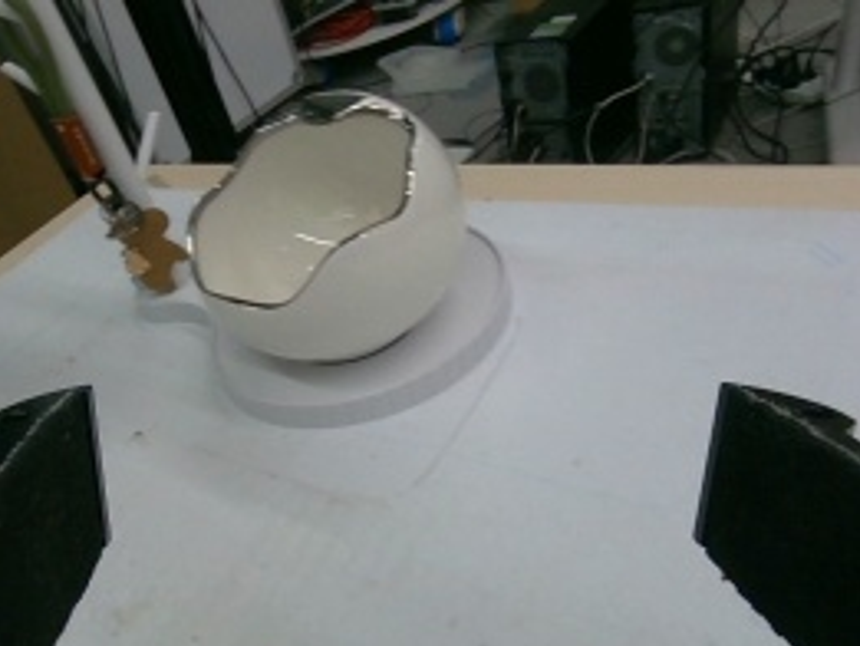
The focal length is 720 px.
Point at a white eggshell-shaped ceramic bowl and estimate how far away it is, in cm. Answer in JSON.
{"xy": [327, 225], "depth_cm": 39.4}
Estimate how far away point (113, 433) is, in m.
0.396
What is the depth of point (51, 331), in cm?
51.1
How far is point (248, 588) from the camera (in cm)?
29.0
